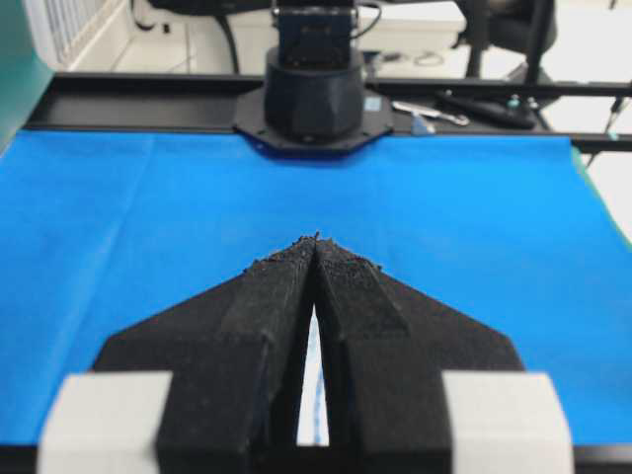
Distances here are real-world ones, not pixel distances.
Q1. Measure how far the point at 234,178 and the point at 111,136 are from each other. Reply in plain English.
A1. The estimated distance from the point at 111,136 to the point at 234,178 is 0.189 m.

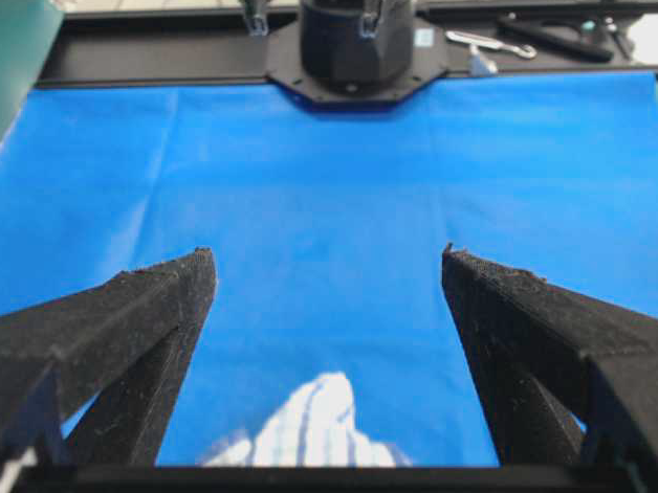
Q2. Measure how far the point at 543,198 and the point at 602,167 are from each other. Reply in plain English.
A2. The estimated distance from the point at 602,167 to the point at 543,198 is 0.076 m.

